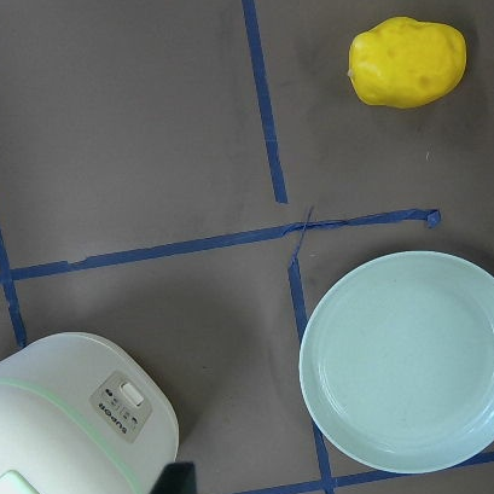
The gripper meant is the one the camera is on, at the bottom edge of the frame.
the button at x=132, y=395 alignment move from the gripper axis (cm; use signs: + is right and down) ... -15.6, 6.7
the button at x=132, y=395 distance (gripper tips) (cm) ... 30.9
